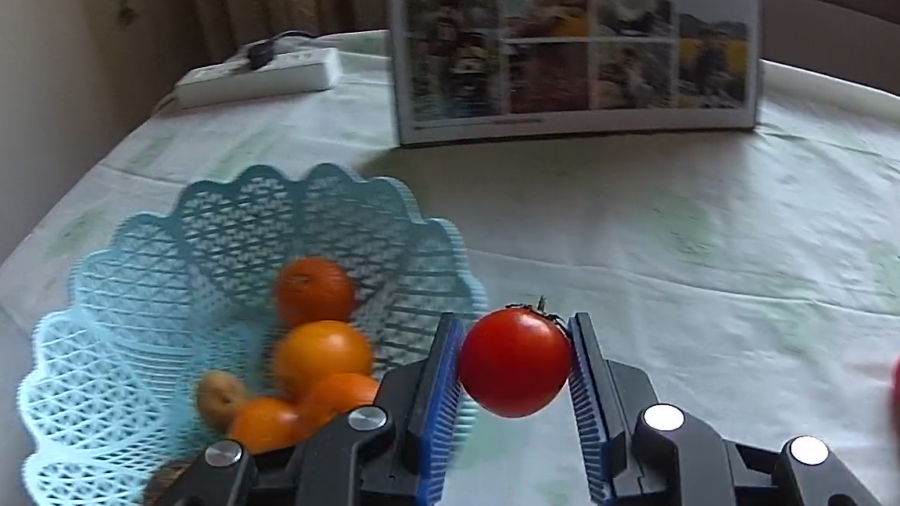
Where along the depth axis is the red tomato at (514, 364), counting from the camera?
about 0.101 m

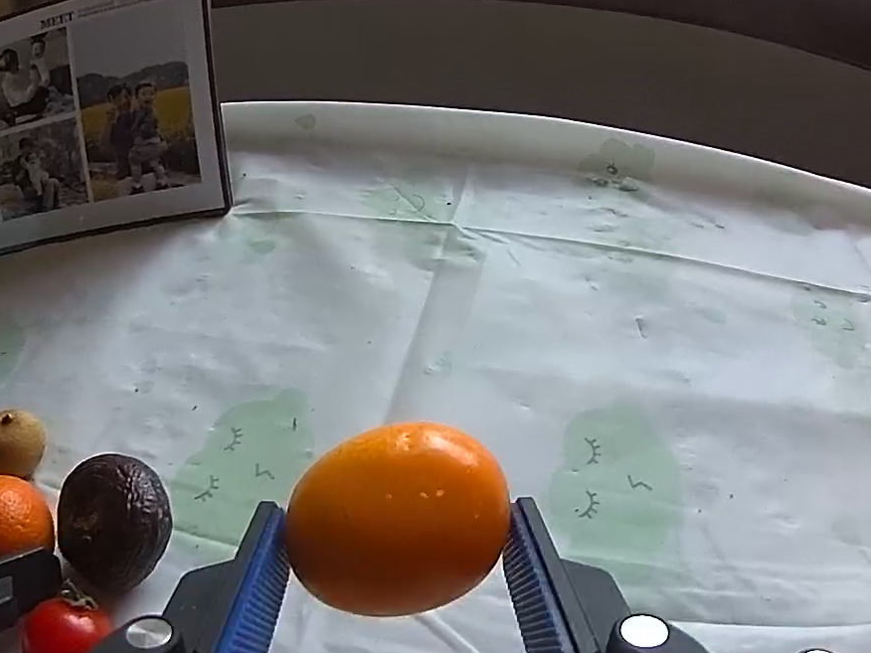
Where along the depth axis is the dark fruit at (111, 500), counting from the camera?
about 0.157 m

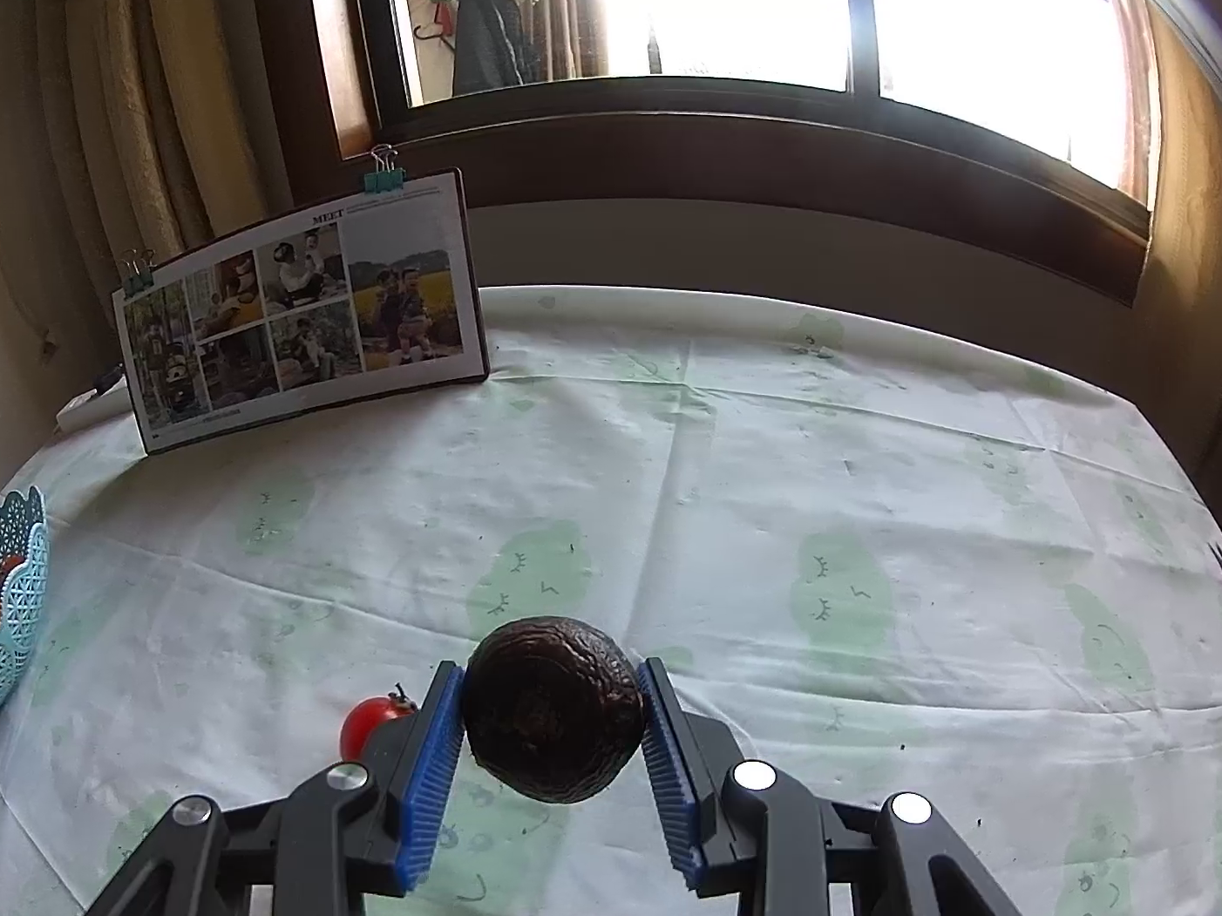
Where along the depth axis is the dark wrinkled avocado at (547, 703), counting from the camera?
about 0.102 m

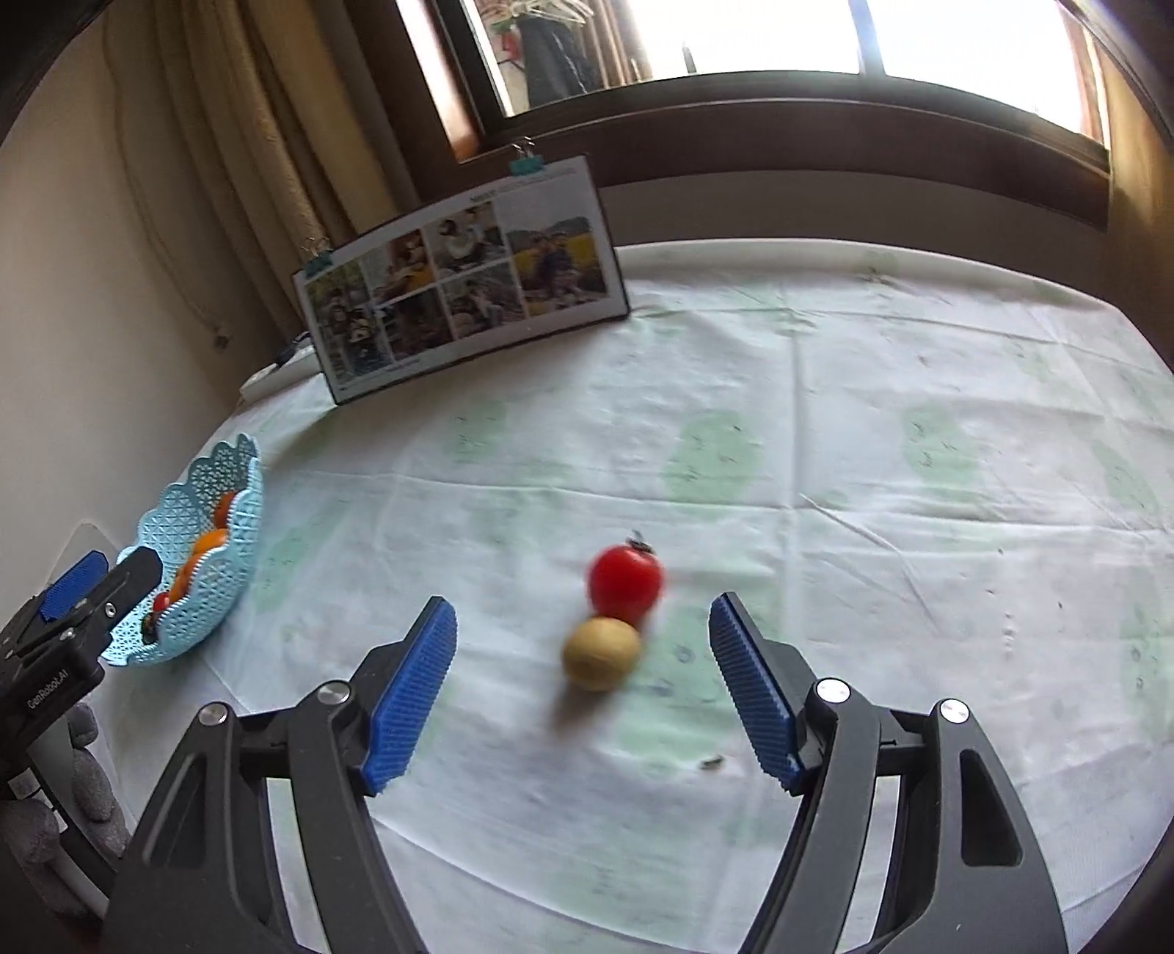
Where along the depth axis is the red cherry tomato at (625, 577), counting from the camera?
about 0.156 m

